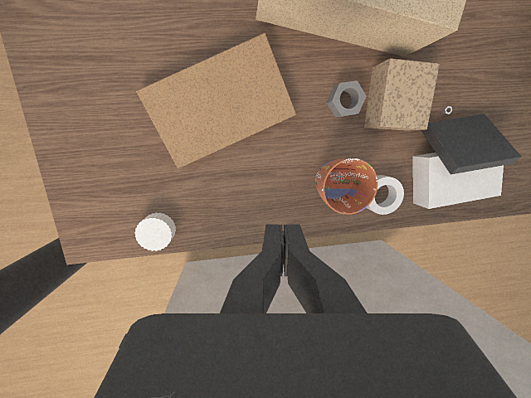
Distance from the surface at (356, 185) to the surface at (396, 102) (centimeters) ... 11.0 cm
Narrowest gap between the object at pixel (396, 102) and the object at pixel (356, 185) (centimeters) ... 4.8 cm
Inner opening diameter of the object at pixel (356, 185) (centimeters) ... 6.4 cm
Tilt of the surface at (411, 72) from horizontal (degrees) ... 0°
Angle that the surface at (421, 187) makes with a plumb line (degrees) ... 0°
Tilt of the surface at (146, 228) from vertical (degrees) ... 90°
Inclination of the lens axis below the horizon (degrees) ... 75°
